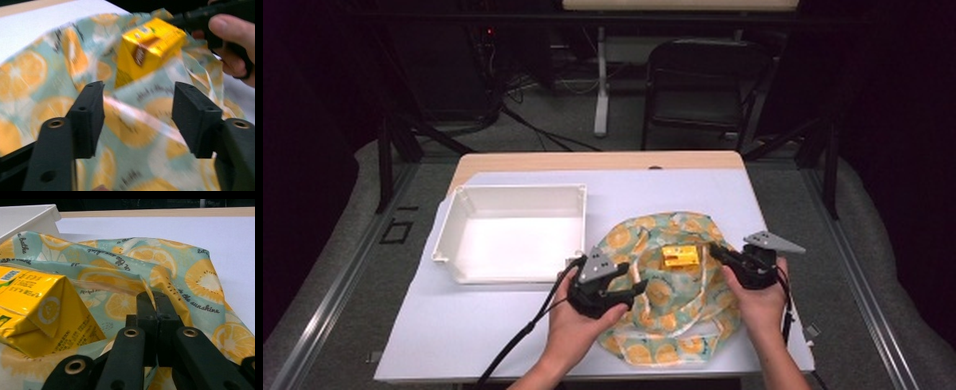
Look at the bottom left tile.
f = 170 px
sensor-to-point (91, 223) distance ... 0.428 metres.
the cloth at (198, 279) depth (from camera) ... 0.137 metres.
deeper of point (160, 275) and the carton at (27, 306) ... Point (160, 275).
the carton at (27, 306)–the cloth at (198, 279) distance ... 0.119 metres.
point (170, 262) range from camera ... 0.159 metres.
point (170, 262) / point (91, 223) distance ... 0.331 metres.
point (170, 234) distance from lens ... 0.310 metres.
